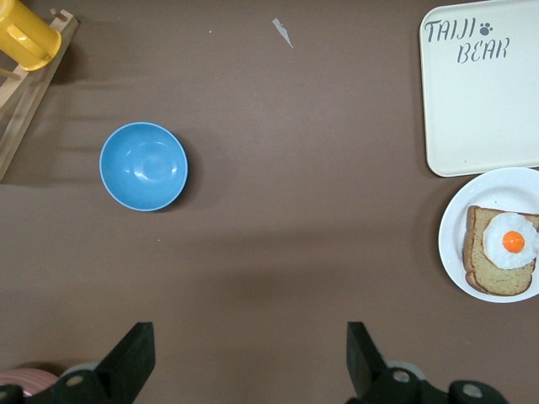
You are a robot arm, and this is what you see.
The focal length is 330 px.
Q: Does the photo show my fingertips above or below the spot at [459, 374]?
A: Above.
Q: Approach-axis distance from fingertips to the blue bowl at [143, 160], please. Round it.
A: Approximately 15 in.
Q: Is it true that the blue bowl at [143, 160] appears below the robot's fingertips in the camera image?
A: No.
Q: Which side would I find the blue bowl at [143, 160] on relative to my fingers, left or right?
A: Left.
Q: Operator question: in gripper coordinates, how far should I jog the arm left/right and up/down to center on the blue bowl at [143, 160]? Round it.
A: 8 in left, 4 in up.
